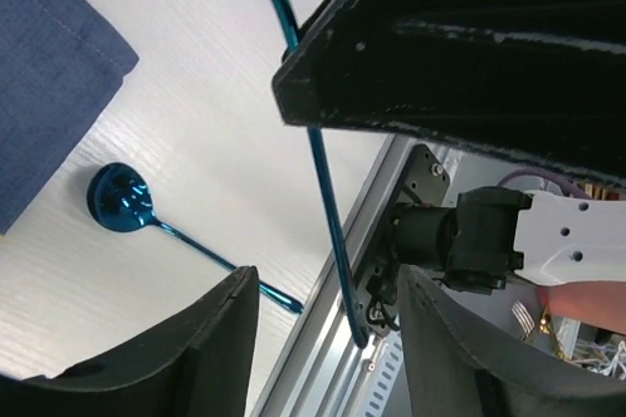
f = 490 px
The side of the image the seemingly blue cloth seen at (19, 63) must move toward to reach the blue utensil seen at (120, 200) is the right.
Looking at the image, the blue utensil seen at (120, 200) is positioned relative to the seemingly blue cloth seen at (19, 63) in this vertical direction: down.
